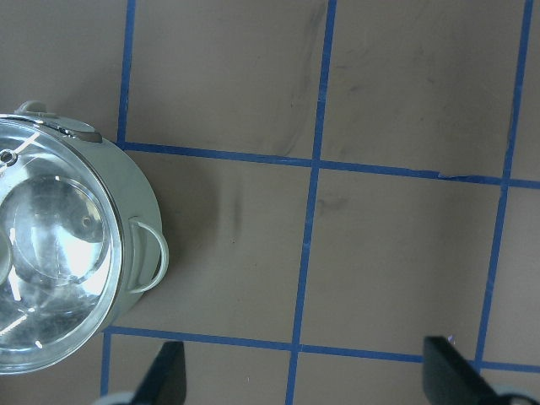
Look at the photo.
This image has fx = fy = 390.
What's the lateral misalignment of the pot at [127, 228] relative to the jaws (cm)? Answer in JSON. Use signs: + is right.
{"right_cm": -14.8}

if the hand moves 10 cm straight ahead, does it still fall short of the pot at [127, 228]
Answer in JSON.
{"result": true}

